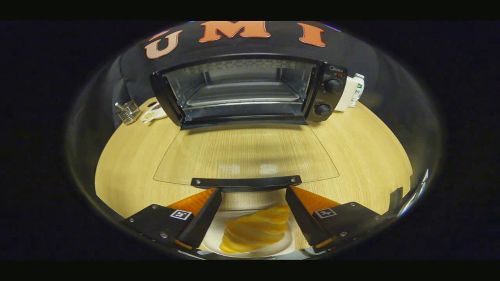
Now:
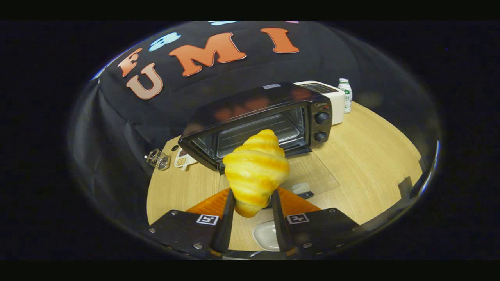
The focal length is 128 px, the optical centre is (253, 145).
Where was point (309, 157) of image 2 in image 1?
[300, 133]
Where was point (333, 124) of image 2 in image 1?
[336, 110]
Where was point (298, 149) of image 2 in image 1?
[290, 118]
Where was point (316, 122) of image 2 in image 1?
[325, 88]
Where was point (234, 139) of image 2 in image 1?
[216, 93]
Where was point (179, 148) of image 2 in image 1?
[155, 103]
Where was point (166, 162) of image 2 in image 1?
[134, 117]
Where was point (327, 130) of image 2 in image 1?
[333, 105]
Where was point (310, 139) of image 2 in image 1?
[309, 110]
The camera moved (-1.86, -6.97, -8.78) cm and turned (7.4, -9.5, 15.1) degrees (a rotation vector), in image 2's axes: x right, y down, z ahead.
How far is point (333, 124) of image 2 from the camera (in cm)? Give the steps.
Same point in image 1: (336, 110)
Lens distortion: too large to triangulate
Estimated depth ~ 39.3 cm
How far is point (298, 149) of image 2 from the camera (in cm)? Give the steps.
Same point in image 1: (290, 118)
Lens distortion: too large to triangulate
Estimated depth ~ 34.4 cm
